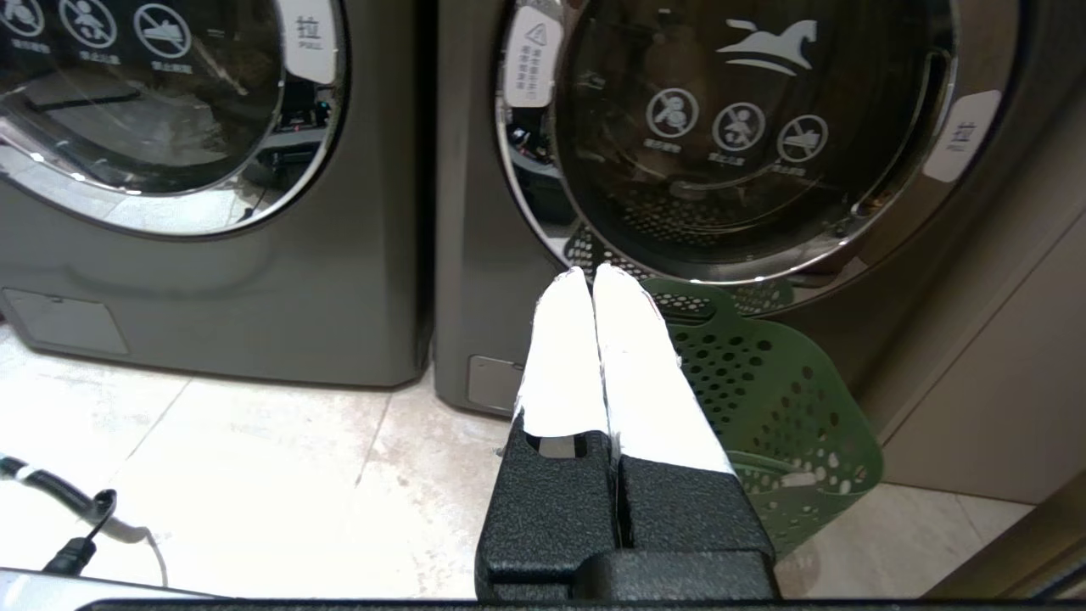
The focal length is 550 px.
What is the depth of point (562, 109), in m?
0.587
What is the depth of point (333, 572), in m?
0.703
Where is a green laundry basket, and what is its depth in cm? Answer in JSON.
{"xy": [782, 410], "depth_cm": 76.1}
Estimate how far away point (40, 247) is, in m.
0.750
